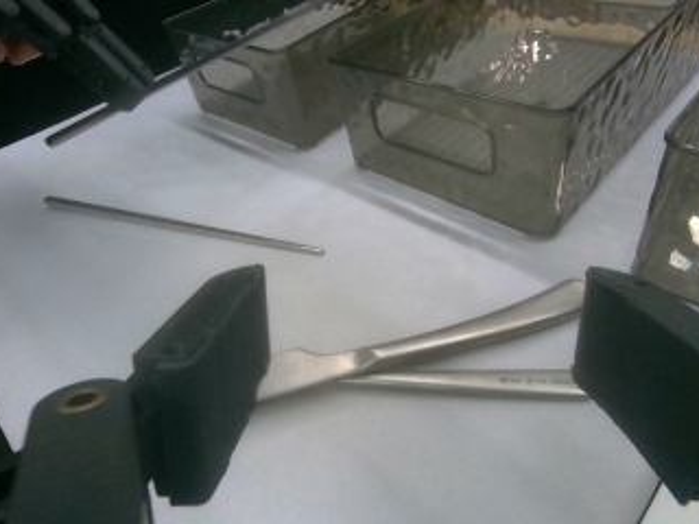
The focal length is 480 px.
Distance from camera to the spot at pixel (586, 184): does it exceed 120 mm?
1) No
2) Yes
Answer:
2) Yes
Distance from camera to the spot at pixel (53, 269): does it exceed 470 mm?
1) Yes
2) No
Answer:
2) No
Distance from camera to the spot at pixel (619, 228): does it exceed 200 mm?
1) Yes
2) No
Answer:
1) Yes
